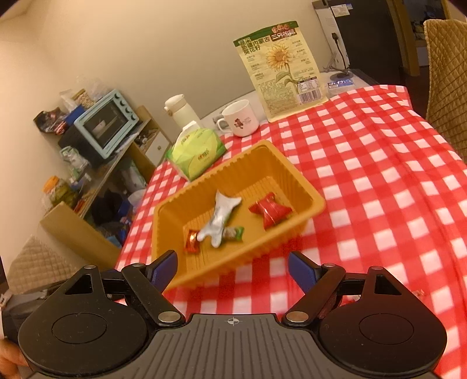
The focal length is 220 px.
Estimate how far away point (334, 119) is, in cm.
46.6
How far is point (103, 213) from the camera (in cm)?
113.5
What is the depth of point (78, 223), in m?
0.77
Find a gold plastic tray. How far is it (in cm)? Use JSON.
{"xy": [258, 171], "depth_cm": 43.2}
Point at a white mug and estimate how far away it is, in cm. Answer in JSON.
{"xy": [239, 115], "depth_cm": 54.5}
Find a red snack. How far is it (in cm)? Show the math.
Pixel: (192, 246)
Edges: (192, 229), (192, 253)
Size in the image = 253 − 229 = 24 px
Real size ≈ 4.5 cm
Distance from the camera = focal length × real size / size in the image = 220 × 4.5 / 24 = 41.2 cm
